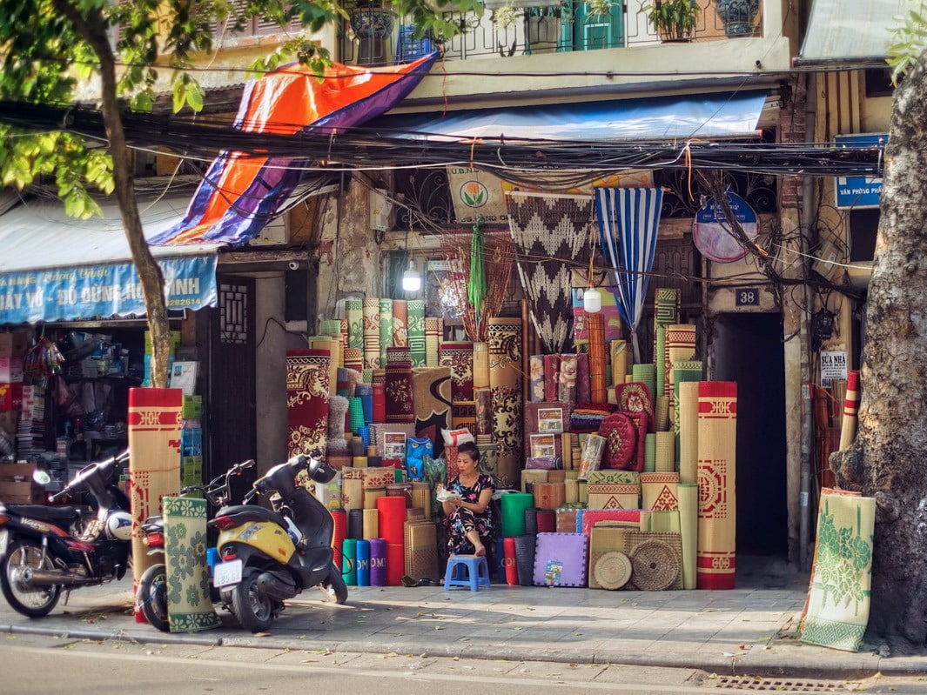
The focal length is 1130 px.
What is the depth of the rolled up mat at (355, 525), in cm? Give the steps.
Edge pixels: (355, 508), (355, 539)
Physical size ≈ 28.5 cm
Apparent size = 539 − 508 = 31 px
Distance = focal length × physical size ÷ apparent size = 1130 × 28.5 ÷ 31 = 1038.9 cm
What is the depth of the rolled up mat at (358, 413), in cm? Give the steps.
Edge pixels: (356, 396), (357, 434)
Physical size ≈ 37.6 cm
Apparent size = √((357 − 356)² + (434 − 396)²) = 38 px
Distance = focal length × physical size ÷ apparent size = 1130 × 37.6 ÷ 38 = 1118.1 cm
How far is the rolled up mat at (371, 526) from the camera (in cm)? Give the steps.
Edge pixels: (369, 508), (369, 540)
Physical size ≈ 29.4 cm
Apparent size = 540 − 508 = 32 px
Distance = focal length × physical size ÷ apparent size = 1130 × 29.4 ÷ 32 = 1038.2 cm
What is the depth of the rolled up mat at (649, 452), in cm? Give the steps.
Edge pixels: (650, 432), (649, 472)
Physical size ≈ 35.8 cm
Apparent size = √((650 − 649)² + (472 − 432)²) = 40 px
Distance = focal length × physical size ÷ apparent size = 1130 × 35.8 ÷ 40 = 1011.4 cm
